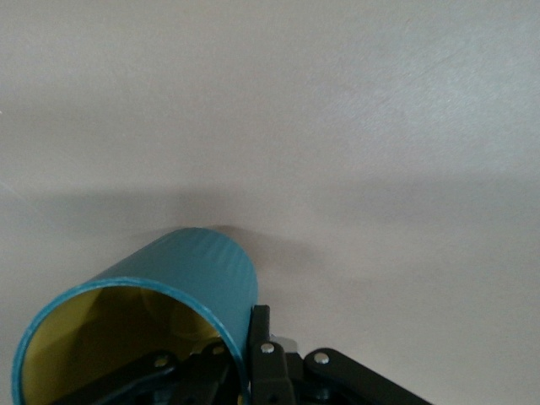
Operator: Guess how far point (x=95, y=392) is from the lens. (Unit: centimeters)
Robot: 9.5 cm.
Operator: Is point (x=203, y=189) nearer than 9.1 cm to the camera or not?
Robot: No.
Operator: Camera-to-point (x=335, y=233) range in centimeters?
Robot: 21.4 cm.
